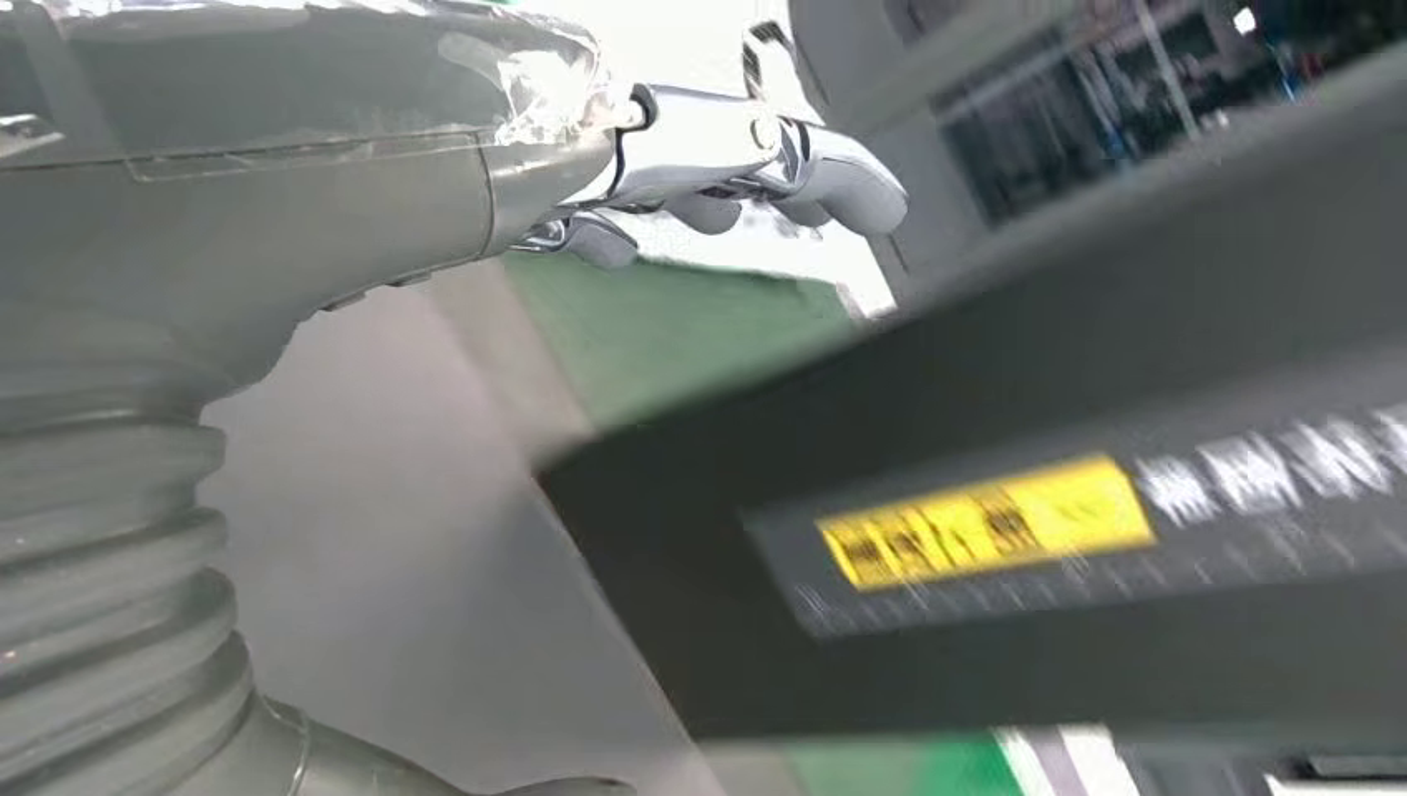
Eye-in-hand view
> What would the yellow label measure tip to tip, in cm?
8 centimetres
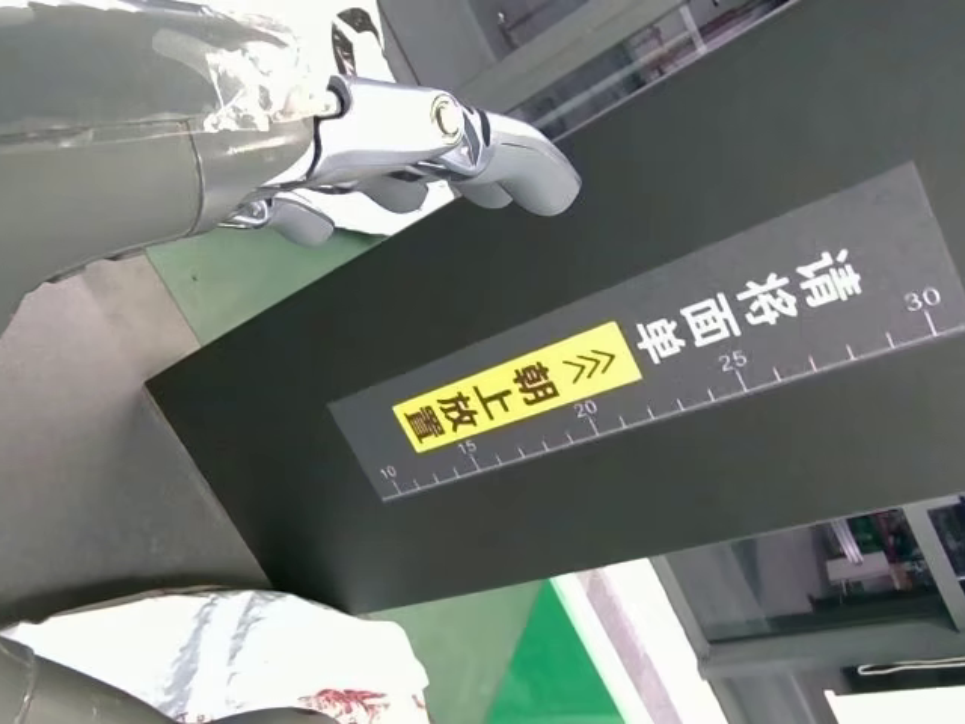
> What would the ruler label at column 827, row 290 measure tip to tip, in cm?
18 centimetres
